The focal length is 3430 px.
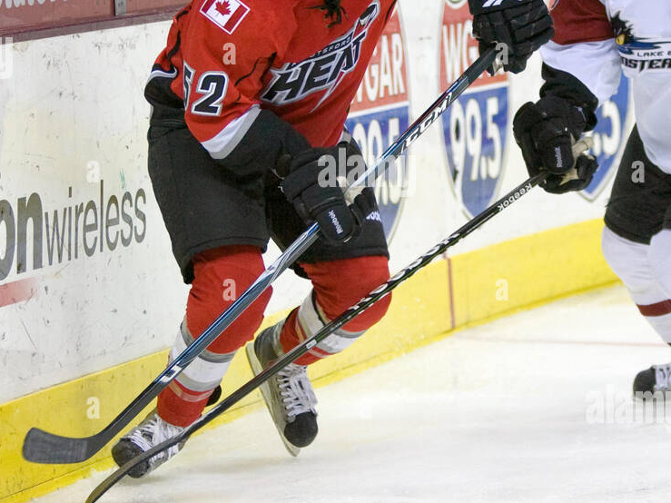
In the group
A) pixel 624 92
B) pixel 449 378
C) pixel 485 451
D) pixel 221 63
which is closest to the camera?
pixel 221 63

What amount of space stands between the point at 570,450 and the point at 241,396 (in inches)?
38.2

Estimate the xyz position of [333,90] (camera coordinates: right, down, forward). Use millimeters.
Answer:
(-4, -338, 7189)

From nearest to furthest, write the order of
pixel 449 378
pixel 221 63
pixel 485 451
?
pixel 221 63 → pixel 485 451 → pixel 449 378

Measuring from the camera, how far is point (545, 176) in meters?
7.69

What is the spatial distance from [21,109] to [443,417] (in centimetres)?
166

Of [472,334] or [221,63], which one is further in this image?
[472,334]

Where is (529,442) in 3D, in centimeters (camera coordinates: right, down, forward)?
(44, 43, 780)

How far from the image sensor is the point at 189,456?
7.80 metres

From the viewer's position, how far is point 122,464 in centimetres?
712

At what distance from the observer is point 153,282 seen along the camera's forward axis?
26.6 ft

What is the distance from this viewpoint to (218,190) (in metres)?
6.92

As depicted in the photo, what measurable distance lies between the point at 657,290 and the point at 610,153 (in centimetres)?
308

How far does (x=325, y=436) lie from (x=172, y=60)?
1.30m

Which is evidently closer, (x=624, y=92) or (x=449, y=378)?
(x=449, y=378)

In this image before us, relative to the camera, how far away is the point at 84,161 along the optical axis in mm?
7566

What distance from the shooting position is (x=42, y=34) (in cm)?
731

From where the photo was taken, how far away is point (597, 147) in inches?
436

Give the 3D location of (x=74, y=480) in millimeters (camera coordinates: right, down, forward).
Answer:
(-565, 496, 7437)

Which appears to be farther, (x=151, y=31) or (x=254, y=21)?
(x=151, y=31)

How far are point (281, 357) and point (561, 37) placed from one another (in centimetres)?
103

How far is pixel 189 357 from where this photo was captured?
6838 millimetres

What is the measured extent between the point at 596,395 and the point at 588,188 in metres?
2.65
